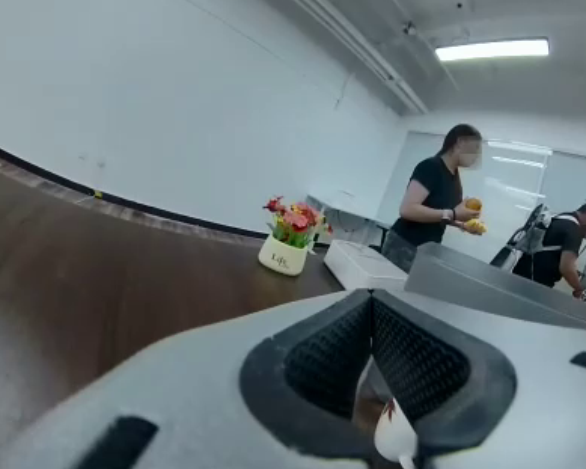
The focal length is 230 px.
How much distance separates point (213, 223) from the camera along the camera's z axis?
8.958 feet

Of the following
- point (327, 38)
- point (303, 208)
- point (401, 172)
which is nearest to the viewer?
point (303, 208)

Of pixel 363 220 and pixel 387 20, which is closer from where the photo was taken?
pixel 387 20

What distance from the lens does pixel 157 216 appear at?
7.934ft

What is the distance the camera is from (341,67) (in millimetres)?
2512

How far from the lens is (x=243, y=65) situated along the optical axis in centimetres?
211.0

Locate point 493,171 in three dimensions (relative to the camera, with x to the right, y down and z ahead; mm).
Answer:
(2401, -678, 1968)

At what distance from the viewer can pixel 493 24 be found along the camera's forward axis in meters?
1.174

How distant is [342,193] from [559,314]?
2852 mm

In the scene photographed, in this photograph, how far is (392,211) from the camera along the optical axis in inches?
127.23

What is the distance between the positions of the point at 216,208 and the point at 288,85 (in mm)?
1676

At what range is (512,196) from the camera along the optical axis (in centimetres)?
177.1

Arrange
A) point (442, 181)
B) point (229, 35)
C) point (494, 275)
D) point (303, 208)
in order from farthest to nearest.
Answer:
point (229, 35) > point (442, 181) > point (303, 208) > point (494, 275)

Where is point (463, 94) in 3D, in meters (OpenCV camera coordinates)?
(2.438, -2.036, 2.270)

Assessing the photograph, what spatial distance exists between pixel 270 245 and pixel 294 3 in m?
3.050

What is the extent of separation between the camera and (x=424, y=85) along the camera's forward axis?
2.802 metres

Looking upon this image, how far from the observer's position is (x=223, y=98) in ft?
7.227

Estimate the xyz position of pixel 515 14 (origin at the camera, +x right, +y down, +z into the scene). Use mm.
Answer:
(2123, -2196, 835)

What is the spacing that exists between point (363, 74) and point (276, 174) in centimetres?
197.5

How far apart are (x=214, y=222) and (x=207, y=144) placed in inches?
34.77

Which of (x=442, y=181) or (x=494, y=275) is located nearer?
(x=494, y=275)

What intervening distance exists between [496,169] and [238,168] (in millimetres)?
3136

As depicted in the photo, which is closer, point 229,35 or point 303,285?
point 303,285
